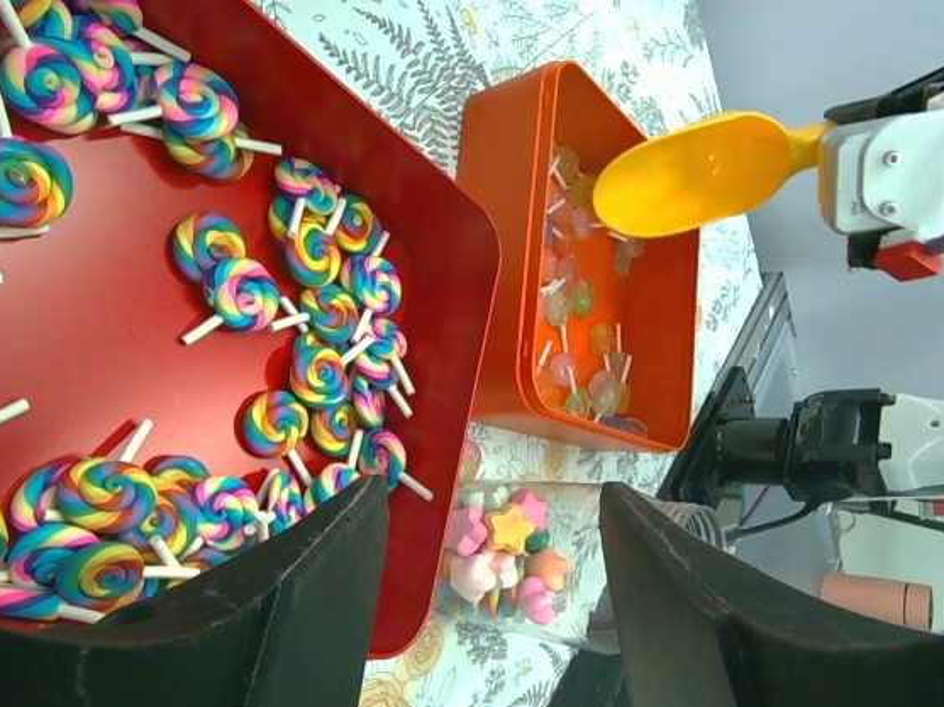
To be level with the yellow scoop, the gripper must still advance 285 mm.
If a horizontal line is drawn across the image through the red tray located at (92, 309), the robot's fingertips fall below it.
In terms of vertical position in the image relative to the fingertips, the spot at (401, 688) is further down.
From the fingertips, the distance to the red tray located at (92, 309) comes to 151 mm.
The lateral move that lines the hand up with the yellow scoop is 131 mm right.
